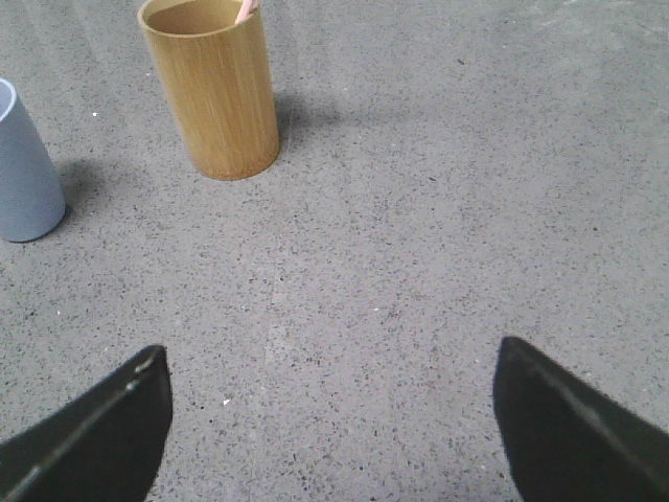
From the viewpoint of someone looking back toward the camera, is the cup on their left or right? right
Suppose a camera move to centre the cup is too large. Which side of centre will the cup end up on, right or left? right
